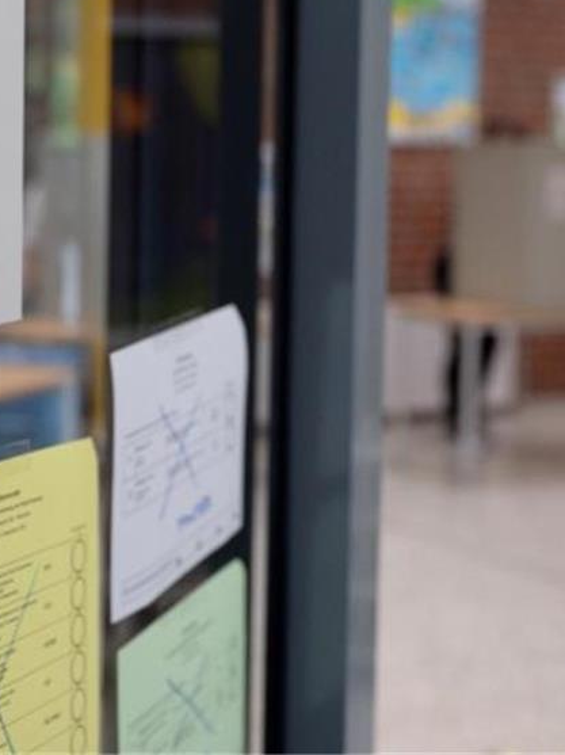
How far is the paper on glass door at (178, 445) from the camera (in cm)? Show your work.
Edge pixels: (235, 306), (112, 622)
True size: about 27.7 cm
Size in pixels = sqrt((235 - 112)^2 + (622 - 306)^2) = 339 px
Focal length: about 1480 px
Depth = focal length * true size / size in pixels = 1480 * 27.7 / 339 = 120.9 cm
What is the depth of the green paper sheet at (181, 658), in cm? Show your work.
Edge pixels: (233, 559), (233, 753)
True size: about 16.7 cm
Size in pixels = 753 - 559 = 194 px
Depth = focal length * true size / size in pixels = 1480 * 16.7 / 194 = 127.4 cm
